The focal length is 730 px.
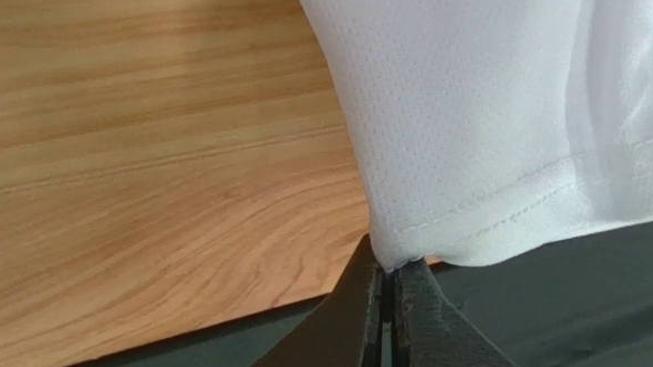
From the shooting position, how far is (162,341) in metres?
0.194

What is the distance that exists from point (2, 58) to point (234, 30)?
45 millimetres

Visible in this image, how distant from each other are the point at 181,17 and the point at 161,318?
3.13 inches

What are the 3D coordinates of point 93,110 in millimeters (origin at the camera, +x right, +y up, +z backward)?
(-48, 15, -155)

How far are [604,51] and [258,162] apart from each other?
0.087 metres

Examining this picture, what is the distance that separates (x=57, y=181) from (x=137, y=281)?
0.112 ft

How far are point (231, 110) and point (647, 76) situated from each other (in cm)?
10.2

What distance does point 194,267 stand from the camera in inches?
7.29

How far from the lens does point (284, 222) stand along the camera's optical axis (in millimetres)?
188

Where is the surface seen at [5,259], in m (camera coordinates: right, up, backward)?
(-0.070, -0.016, -0.165)

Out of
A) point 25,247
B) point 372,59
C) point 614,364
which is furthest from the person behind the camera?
point 614,364

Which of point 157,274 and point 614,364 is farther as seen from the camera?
point 614,364

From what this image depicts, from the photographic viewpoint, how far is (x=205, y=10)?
0.152 m

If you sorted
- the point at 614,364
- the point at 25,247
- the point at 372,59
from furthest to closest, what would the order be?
the point at 614,364, the point at 25,247, the point at 372,59

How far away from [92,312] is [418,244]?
0.087m

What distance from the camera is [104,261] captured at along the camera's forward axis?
17.5cm

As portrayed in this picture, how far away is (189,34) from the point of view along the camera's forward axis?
15.3 cm

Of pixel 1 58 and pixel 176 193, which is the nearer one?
pixel 1 58

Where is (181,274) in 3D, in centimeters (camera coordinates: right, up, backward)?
(-3.6, -2.3, -18.5)

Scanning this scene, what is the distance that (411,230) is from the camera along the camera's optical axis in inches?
5.52

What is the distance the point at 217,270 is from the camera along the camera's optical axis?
189 millimetres

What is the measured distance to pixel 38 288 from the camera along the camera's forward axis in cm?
17.2

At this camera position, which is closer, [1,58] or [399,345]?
[399,345]
